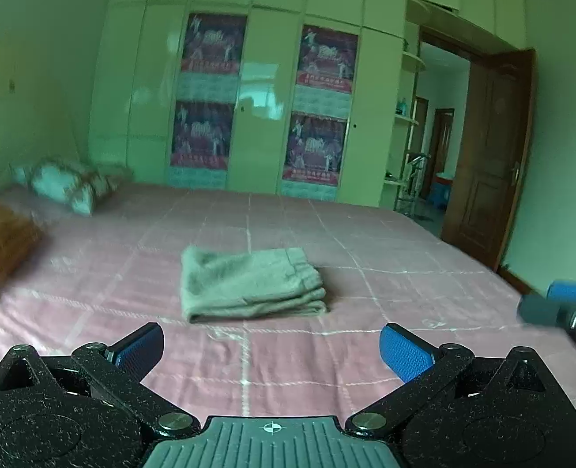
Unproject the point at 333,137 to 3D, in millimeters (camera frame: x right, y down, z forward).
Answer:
(303, -641, 2131)

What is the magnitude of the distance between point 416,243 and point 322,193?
113.0cm

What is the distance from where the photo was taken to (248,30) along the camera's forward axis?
1.804 meters

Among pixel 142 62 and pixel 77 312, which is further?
pixel 142 62

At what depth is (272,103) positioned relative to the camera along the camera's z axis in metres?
1.996

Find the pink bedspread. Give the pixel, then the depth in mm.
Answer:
(383,295), 763 mm

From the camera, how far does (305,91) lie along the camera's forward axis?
1999 millimetres

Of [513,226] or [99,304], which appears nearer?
[99,304]

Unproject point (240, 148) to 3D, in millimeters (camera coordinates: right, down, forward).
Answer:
(-298, -549, 2054)

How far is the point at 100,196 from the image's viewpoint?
112.2cm

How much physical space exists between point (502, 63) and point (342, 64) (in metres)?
1.719

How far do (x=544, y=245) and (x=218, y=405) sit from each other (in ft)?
9.007

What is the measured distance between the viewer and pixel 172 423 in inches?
2.34

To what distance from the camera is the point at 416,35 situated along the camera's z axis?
2.344 m

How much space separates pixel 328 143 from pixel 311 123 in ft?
0.568

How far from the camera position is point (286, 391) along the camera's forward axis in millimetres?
425

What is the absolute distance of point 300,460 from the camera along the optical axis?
0.051m

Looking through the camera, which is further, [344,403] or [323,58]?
[323,58]

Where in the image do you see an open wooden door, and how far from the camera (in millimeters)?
(489, 154), 2563 millimeters
